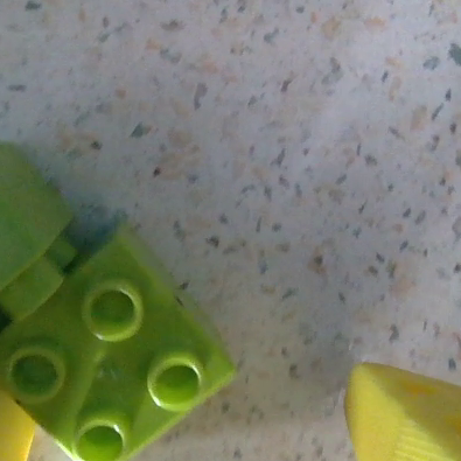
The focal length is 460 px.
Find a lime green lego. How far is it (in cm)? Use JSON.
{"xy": [118, 356], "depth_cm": 7.4}
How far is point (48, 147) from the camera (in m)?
0.087
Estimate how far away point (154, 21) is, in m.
0.086
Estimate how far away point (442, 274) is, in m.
0.100
